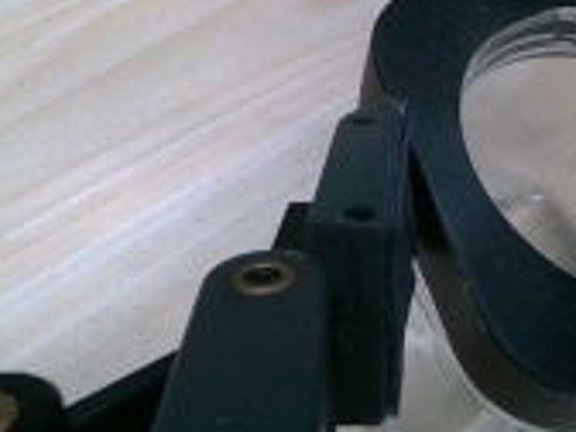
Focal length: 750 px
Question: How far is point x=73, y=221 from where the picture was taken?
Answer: 0.188 m.

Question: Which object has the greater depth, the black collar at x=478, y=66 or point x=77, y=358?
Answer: Point x=77, y=358.

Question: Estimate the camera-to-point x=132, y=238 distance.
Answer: 0.187 m.

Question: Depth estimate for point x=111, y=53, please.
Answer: 0.213 m.

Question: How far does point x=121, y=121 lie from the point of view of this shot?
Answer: 0.203 m.

